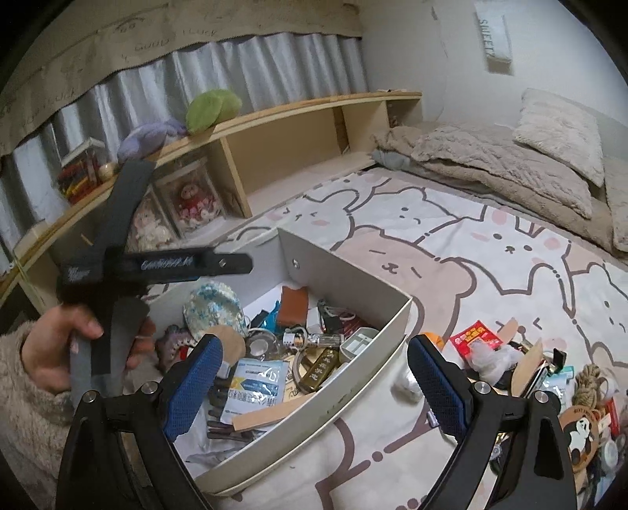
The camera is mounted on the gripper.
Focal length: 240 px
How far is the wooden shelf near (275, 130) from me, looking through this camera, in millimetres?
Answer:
836 mm
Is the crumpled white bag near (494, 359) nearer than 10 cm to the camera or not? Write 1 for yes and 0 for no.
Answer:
0
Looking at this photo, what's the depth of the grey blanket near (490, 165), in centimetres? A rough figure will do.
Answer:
55 cm
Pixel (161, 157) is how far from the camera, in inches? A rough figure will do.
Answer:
17 in
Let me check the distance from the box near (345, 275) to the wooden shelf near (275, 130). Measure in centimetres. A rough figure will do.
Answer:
79 cm
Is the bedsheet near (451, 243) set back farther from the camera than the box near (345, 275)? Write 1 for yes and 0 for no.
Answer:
1
